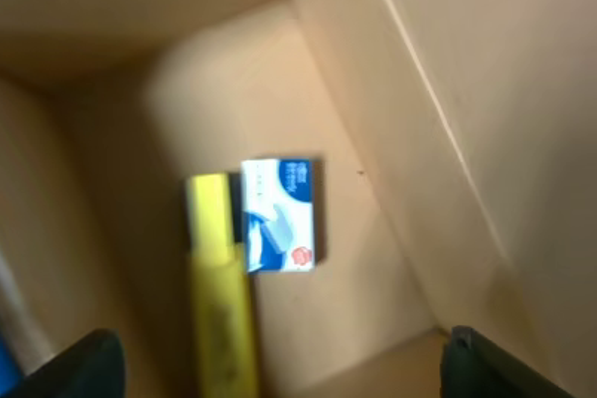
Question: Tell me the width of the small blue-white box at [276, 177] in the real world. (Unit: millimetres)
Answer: 32 mm

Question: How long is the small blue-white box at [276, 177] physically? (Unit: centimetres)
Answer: 5.2 cm

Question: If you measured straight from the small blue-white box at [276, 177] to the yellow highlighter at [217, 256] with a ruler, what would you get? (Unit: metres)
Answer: 0.046 m

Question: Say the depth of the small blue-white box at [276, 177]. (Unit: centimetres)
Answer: 22.7 cm

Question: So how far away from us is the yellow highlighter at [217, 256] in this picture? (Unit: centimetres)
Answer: 22.2 cm

